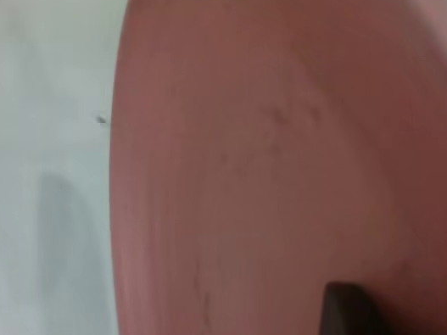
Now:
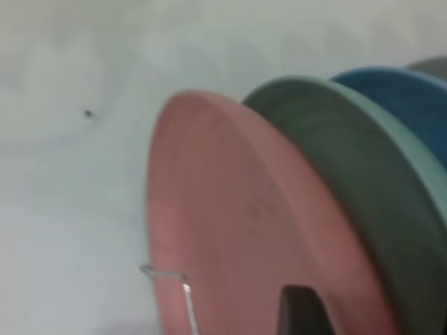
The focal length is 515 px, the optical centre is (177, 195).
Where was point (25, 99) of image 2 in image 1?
[42, 104]
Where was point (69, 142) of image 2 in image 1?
[84, 145]
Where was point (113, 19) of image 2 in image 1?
[113, 37]
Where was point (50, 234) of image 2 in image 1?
[74, 226]
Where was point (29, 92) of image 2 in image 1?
[46, 98]
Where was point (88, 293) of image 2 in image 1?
[111, 277]
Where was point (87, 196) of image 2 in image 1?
[103, 192]
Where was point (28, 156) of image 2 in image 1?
[49, 156]
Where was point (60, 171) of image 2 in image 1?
[78, 170]
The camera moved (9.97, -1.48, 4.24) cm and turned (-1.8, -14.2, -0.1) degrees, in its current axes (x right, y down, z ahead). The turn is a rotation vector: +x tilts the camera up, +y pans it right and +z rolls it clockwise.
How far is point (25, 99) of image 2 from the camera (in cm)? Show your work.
Match in image 1: (42, 104)
Lens distortion: small
With the camera's turn undone = (42, 104) rotated by (1.8, 14.2, 0.1) degrees = (172, 90)
Disparity in x = 172 - 25 = 147 px
Pixels from centre = 172 - 177 = -5 px
Depth = (focal length * move right - pixels from centre * move ahead) / disparity = (515 * 9.97 - (-5) * 4.24) / 147 = (5134.55 - (-21.2)) / 147 = 5155.75 / 147 = 35.1 cm
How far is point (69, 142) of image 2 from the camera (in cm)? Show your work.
Match in image 1: (84, 145)
Lens distortion: small
With the camera's turn undone = (84, 145) rotated by (1.8, 14.2, 0.1) degrees = (213, 129)
Disparity in x = 213 - 69 = 144 px
Pixels from centre = 213 - 177 = 36 px
Depth = (focal length * move right - pixels from centre * move ahead) / disparity = (515 * 9.97 - 36 * 4.24) / 144 = (5134.55 - 152.64) / 144 = 4981.91 / 144 = 34.6 cm
